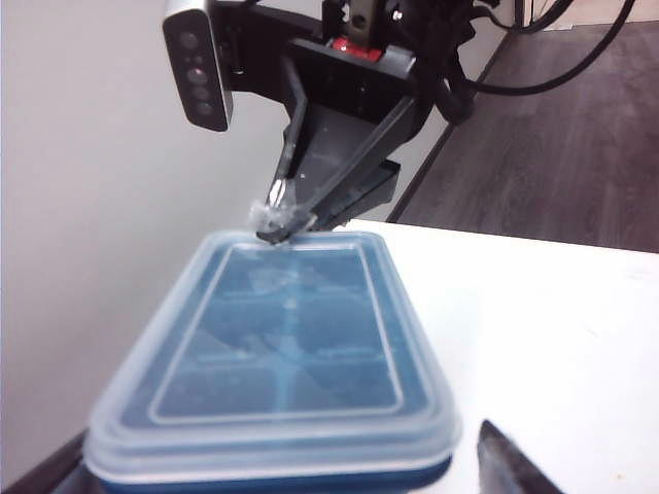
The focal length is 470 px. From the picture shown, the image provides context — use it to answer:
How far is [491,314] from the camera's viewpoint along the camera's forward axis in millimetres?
484

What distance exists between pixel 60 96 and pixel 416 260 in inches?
21.65

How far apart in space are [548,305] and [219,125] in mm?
382

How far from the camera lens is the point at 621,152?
1.794 meters

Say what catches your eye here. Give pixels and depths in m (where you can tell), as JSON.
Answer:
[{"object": "lid", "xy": [278, 341]}, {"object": "tray", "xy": [308, 480]}, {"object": "white table", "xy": [535, 309], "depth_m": 0.477}]

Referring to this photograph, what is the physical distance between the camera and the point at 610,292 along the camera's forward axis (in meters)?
0.473

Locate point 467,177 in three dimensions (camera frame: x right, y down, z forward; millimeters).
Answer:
(522, -285, 1884)

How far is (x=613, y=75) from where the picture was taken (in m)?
2.312

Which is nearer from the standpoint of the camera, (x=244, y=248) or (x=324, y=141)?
(x=244, y=248)

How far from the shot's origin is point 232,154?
3.205 ft

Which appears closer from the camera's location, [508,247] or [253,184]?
[508,247]

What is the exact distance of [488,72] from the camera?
8.669 ft

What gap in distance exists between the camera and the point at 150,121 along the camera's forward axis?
0.798 meters

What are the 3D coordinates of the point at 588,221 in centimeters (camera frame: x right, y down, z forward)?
(81.6, -8.7, 153.4)

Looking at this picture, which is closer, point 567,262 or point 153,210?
point 567,262

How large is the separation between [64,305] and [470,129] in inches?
75.45

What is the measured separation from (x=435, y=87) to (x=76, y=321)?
712 millimetres

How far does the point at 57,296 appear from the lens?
69.8 cm
